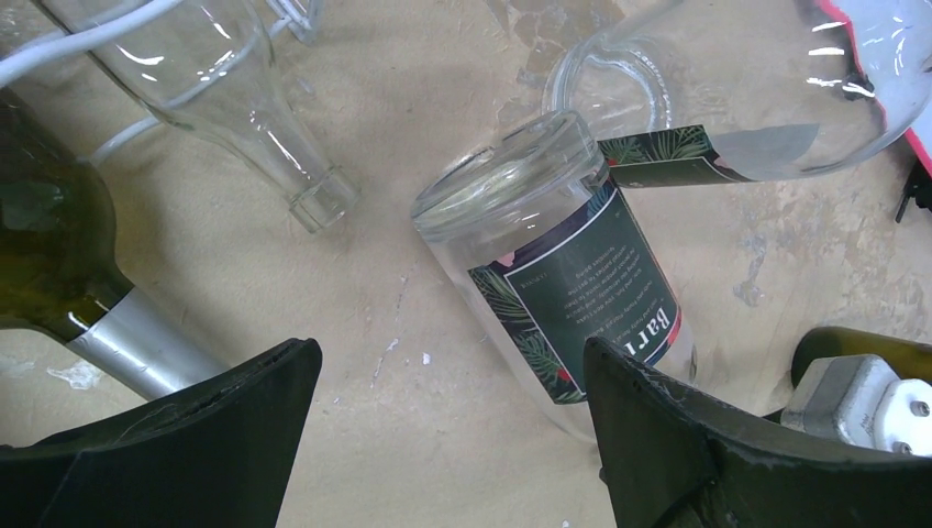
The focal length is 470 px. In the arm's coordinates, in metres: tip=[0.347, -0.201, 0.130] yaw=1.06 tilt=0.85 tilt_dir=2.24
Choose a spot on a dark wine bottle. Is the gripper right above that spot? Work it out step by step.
Dark wine bottle: pixel (69, 297)
Where the gripper would land: (370, 302)
Gap right in the picture ~ -0.113 m
Gap up in the picture ~ 0.013 m
Picture right, in the arm's axes = (cos(yaw), sin(yaw)) = (cos(1.06), sin(1.06)) = (0.489, 0.872)
Picture up, in the arm's axes = (-sin(yaw), cos(yaw)) = (-0.872, 0.489)
Move = gap right * picture right + gap up * picture up = -0.113 * (0.489, 0.872) + 0.013 * (-0.872, 0.489) = (-0.067, -0.092) m
Goal = tip + move = (0.347, -0.201) + (-0.067, -0.092) = (0.280, -0.293) m
Distance to move = sqrt((-0.067)**2 + (-0.092)**2) = 0.114 m
Lined up (within 0.02 m)? 0.114 >= 0.02, so no
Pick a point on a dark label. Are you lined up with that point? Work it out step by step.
Dark label: pixel (665, 158)
Where the gripper would land: (370, 302)
Gap right in the picture ~ 0.115 m
Gap up in the picture ~ 0.071 m
Picture right, in the arm's axes = (cos(yaw), sin(yaw)) = (cos(1.06), sin(1.06)) = (0.489, 0.872)
Picture up, in the arm's axes = (-sin(yaw), cos(yaw)) = (-0.872, 0.489)
Move = gap right * picture right + gap up * picture up = 0.115 * (0.489, 0.872) + 0.071 * (-0.872, 0.489) = (-0.006, 0.135) m
Goal = tip + move = (0.347, -0.201) + (-0.006, 0.135) = (0.341, -0.066) m
Distance to move = sqrt((-0.006)**2 + 0.135**2) = 0.135 m
Lined up (within 0.02 m)? 0.135 >= 0.02, so no
